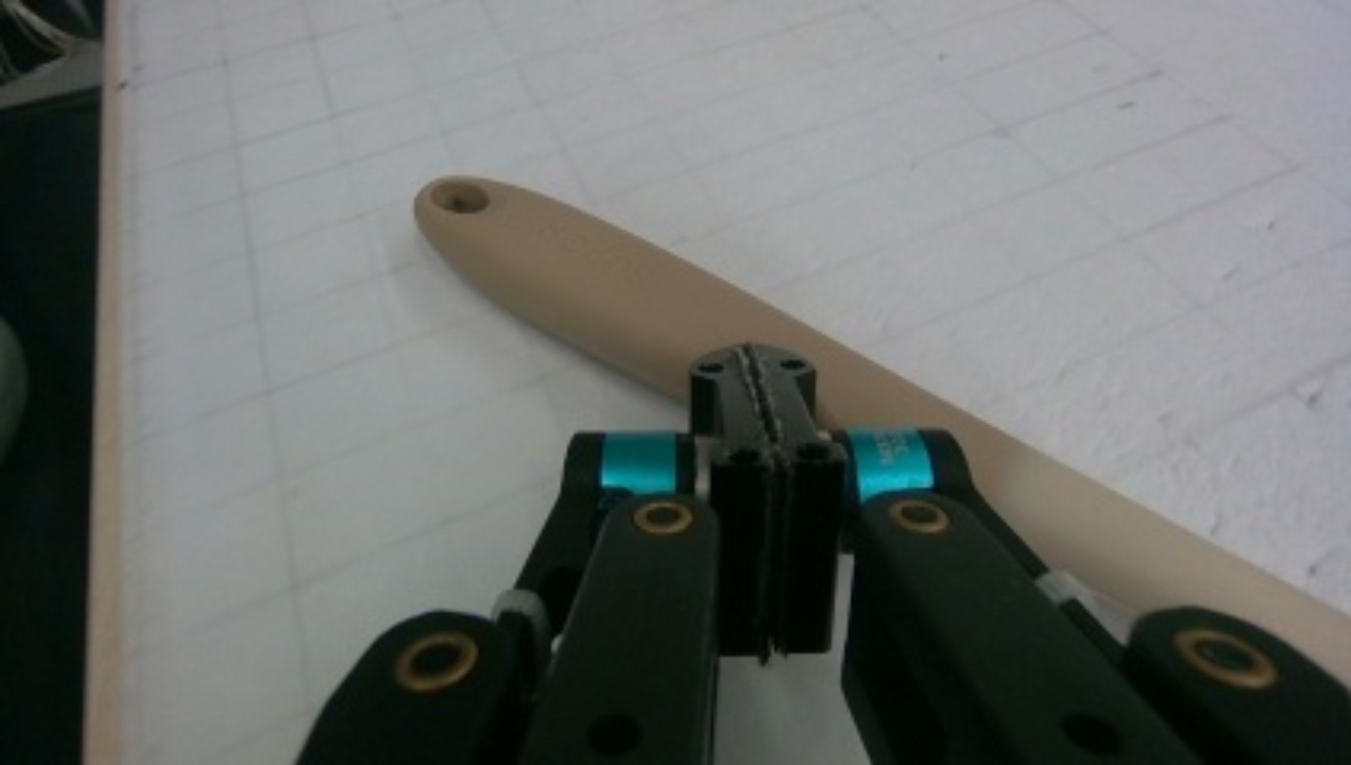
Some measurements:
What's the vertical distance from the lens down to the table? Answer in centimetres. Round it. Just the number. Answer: 11
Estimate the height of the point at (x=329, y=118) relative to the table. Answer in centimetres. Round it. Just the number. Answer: 0
